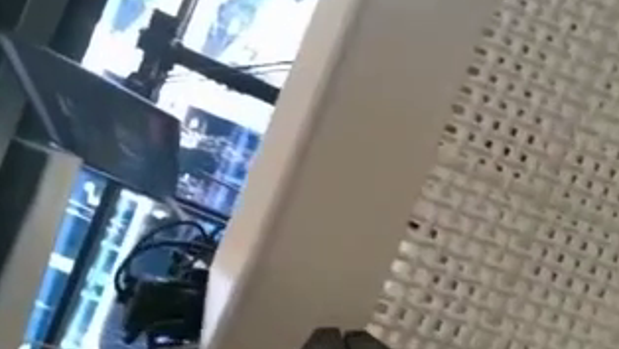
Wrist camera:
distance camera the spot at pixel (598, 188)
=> Around 14 cm.
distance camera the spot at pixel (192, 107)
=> Around 268 cm.
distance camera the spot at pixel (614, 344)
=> Around 14 cm.
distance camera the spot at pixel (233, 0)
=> Around 290 cm.
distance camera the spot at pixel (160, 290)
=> Around 64 cm.
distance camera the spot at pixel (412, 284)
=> Around 13 cm.
